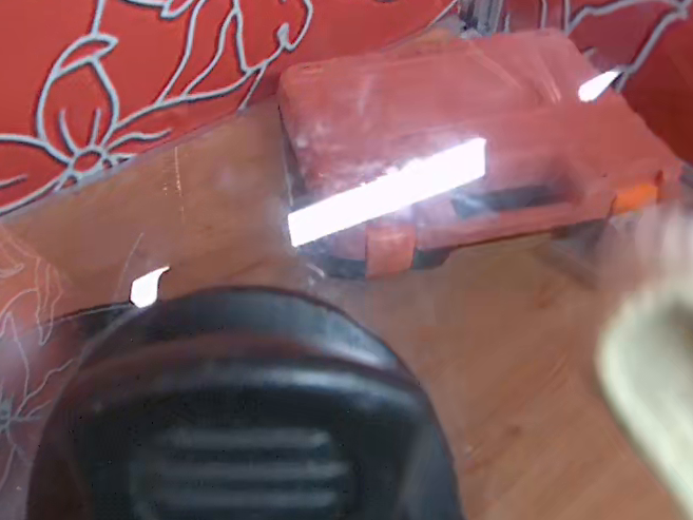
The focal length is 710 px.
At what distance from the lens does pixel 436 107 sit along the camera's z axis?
0.580 metres

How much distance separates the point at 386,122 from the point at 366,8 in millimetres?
207

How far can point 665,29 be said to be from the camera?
2.201ft

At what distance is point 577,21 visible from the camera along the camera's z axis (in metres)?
0.740

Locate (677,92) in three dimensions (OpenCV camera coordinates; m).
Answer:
(0.302, -0.151, 0.695)

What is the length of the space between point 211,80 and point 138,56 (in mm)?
85

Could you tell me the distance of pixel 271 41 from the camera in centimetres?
65.6

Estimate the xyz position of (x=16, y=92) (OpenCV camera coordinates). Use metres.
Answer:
(-0.261, -0.123, 0.517)

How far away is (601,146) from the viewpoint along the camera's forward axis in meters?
0.563

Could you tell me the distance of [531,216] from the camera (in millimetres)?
537

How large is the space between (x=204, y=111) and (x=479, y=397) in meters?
0.344

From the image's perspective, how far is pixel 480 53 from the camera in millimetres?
631

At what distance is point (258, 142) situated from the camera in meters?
0.635

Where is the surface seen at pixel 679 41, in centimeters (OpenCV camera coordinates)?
(29.5, -18.8, 66.6)

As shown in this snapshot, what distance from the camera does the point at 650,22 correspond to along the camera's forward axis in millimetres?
679
